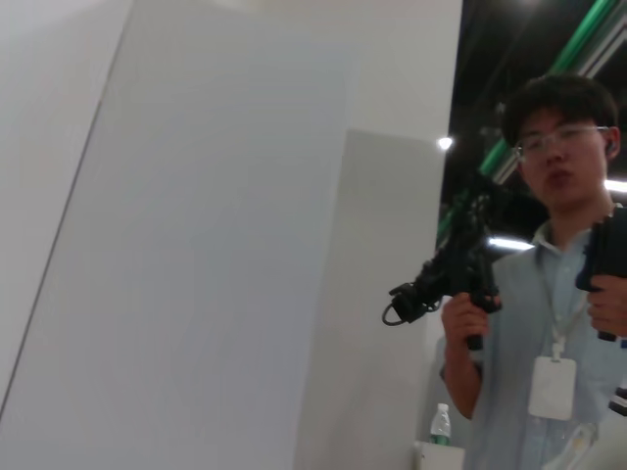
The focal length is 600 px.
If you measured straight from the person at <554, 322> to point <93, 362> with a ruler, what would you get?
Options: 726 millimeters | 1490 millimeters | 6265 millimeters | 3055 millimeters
726 millimeters
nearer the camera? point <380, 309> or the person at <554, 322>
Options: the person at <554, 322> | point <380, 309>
the person at <554, 322>
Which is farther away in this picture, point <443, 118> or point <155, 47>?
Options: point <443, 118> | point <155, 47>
point <443, 118>
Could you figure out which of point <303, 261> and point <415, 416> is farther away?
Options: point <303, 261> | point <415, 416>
point <415, 416>
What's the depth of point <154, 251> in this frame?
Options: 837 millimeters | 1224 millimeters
837 millimeters
